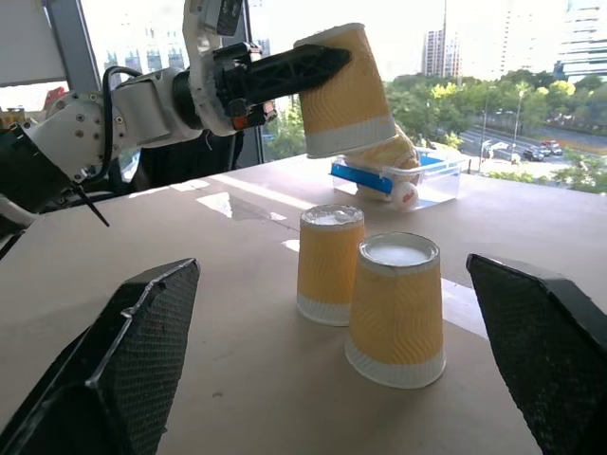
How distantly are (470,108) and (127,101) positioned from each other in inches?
35.46

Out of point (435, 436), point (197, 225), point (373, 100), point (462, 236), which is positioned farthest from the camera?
point (197, 225)

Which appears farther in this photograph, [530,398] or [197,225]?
[197,225]

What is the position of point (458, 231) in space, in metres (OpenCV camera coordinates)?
(0.196, 0.005, 0.460)

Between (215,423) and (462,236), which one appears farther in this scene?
(462,236)

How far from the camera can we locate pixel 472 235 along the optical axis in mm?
447

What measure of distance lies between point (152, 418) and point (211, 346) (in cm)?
23.9

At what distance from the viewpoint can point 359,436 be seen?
0.212 m

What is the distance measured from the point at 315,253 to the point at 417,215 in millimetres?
267

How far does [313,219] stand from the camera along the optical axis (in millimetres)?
308

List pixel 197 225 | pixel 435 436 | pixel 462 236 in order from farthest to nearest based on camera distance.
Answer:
pixel 197 225, pixel 462 236, pixel 435 436

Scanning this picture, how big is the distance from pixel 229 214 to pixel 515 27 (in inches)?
30.21

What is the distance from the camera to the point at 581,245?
0.391 metres

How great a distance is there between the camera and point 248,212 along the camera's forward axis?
0.598 metres

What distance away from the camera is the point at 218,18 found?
293 millimetres

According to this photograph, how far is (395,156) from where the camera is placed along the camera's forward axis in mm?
549

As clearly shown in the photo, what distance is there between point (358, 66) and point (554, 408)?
258mm

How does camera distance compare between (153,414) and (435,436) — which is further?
(435,436)

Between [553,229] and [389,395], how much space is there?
0.328 m

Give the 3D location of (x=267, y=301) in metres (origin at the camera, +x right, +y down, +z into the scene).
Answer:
(-0.028, 0.069, 0.353)

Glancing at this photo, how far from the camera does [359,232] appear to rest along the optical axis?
0.298 m

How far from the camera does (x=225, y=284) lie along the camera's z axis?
38.8 cm

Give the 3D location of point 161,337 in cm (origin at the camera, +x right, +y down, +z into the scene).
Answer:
(-2.8, 2.2, 7.6)
